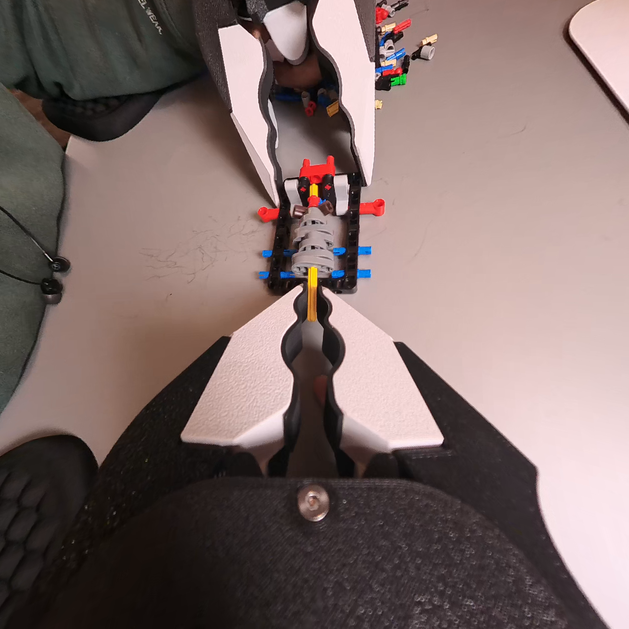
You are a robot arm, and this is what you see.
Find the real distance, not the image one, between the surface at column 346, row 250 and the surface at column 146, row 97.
Roughly 31.1 centimetres.
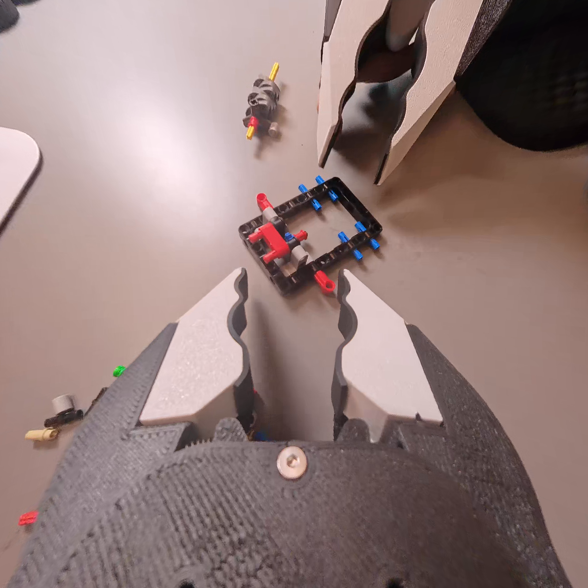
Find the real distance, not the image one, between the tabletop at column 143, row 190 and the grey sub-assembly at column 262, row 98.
Roughly 11.5 centimetres.
